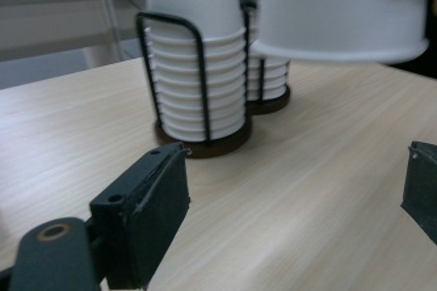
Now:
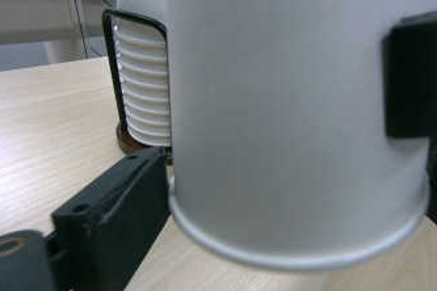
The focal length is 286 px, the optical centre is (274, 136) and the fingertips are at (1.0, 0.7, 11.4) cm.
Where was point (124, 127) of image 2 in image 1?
[159, 125]
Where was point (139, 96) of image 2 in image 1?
[174, 94]
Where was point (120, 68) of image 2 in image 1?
[153, 68]
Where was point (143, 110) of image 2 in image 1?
[178, 107]
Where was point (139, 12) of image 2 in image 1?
[169, 12]
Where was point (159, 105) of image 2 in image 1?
[193, 101]
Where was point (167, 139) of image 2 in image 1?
[202, 133]
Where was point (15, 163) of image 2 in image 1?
[67, 161]
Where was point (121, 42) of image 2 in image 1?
[154, 43]
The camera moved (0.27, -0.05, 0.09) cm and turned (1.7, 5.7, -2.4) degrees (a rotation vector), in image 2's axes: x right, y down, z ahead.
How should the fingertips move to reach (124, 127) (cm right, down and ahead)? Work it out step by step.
In image 1: (159, 125)
Lens distortion: small
With the camera's turn undone = (159, 125) rotated by (-1.7, -5.7, 2.4) degrees = (125, 128)
Shift in x = 125 - 124 = 1 px, too small to triangulate
Depth by eye ≈ 28.2 cm
Right of the camera = (x - centre x) · depth / focal length = (124 - 274) · 28.2 / 286 = -14.8 cm
Down from the camera = (y - centre y) · depth / focal length = (127 - 136) · 28.2 / 286 = -0.9 cm
From the fingertips = (right, down, depth) - fingertips = (-14.8, -0.9, 28.2) - (1.0, 0.7, 11.4) = (-15.8, -1.6, 16.8) cm
Is that point where the fingertips would close? no
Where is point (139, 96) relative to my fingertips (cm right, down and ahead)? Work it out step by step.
In image 1: (174, 94)
Lens distortion: small
With the camera's turn undone = (174, 94) rotated by (-1.7, -5.7, 2.4) degrees = (143, 96)
Shift in x = 143 - 139 = 4 px, too small to triangulate
Depth by eye ≈ 24.5 cm
Right of the camera = (x - centre x) · depth / focal length = (139 - 274) · 24.5 / 286 = -11.6 cm
Down from the camera = (y - centre y) · depth / focal length = (96 - 136) · 24.5 / 286 = -3.4 cm
From the fingertips = (right, down, depth) - fingertips = (-11.6, -3.4, 24.5) - (1.0, 0.7, 11.4) = (-12.6, -4.1, 13.1) cm
Is that point where the fingertips would close? no
